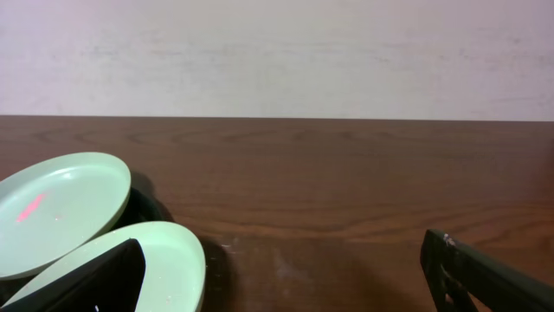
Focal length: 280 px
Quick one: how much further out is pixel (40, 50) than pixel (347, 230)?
24.8 cm.
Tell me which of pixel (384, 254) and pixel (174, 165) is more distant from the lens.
Pixel (174, 165).
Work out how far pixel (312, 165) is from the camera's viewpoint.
44.3 cm.
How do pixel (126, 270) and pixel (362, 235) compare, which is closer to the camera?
Pixel (126, 270).
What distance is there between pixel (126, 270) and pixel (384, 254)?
27.4 cm.
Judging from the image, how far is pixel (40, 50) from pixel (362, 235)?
70.5 cm.
